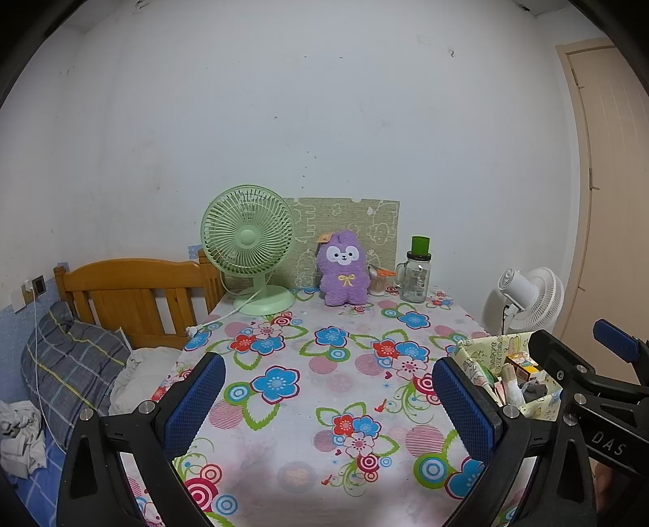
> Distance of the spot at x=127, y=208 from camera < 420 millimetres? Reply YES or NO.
NO
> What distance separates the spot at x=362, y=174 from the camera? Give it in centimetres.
approximately 71.2 centimetres
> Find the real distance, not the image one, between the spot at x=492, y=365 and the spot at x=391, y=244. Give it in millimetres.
approximately 530 millimetres
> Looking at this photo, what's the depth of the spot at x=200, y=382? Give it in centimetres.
approximately 8.5 centimetres
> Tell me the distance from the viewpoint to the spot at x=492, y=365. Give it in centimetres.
approximately 34.8 centimetres
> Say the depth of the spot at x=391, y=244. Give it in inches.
approximately 31.4 inches
